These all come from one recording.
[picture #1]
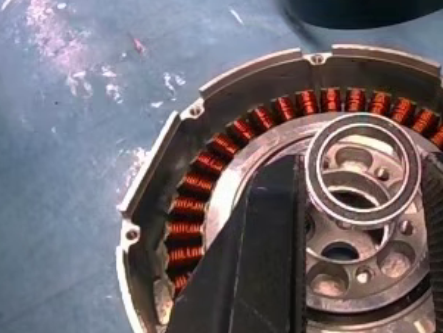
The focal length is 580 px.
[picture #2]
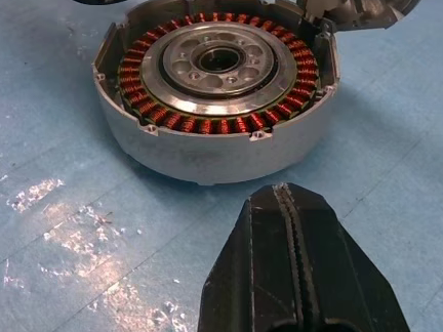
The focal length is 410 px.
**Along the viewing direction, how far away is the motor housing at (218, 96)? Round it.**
6 inches.

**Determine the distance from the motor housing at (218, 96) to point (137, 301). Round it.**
3 inches.

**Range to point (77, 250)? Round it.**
6 inches.

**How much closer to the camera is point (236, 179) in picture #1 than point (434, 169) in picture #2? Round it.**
1 inch.

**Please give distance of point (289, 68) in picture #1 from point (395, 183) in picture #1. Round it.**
2 inches.

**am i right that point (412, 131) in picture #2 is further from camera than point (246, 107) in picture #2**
Yes.

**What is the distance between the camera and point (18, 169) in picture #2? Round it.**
7 inches.

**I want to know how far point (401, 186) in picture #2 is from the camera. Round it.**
6 inches.

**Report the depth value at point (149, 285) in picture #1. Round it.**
5 inches.

